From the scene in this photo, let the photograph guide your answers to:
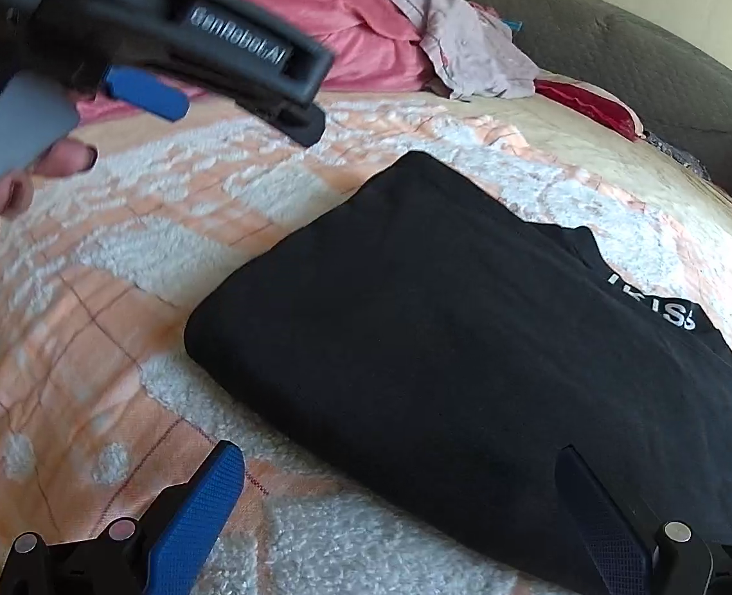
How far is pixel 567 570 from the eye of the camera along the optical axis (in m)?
0.10

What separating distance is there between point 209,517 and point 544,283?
20.7 centimetres

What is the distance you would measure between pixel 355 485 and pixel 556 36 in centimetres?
214.0

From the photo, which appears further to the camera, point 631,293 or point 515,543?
point 631,293

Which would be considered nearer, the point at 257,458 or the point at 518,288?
the point at 257,458

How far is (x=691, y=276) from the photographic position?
13.76 inches

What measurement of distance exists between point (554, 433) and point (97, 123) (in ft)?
2.04

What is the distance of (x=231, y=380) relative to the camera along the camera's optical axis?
0.14 m

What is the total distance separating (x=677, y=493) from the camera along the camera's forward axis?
0.409 ft

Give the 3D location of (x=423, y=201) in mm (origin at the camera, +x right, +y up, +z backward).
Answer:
(36, 62, -245)

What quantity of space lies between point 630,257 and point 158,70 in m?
0.41

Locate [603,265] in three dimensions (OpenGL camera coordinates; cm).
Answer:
(18.1, 2.9, -26.6)

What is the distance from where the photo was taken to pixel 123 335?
0.531ft

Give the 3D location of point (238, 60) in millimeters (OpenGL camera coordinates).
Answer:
(-31, 57, -79)

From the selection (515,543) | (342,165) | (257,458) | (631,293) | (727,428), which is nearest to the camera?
(515,543)

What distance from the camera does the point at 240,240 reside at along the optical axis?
0.23m

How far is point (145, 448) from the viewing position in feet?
0.42

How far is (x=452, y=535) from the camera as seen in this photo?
4.42 inches

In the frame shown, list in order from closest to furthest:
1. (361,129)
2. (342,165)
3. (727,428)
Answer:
(727,428) → (342,165) → (361,129)

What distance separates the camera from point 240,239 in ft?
0.78

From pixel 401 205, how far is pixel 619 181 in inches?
21.97

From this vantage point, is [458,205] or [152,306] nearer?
[152,306]

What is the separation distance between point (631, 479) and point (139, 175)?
0.40 m
